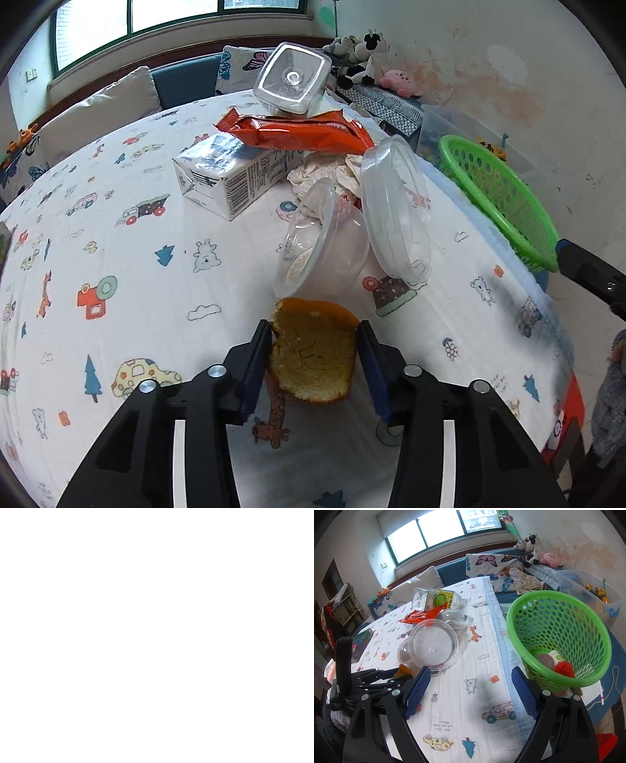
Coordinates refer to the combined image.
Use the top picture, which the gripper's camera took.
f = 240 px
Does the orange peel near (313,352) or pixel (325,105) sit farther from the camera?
pixel (325,105)
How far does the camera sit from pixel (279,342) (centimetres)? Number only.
11.0
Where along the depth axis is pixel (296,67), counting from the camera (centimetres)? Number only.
13.0
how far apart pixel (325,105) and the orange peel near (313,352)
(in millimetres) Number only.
402
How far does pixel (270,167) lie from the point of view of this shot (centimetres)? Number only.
18.2
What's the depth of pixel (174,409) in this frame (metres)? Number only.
0.062
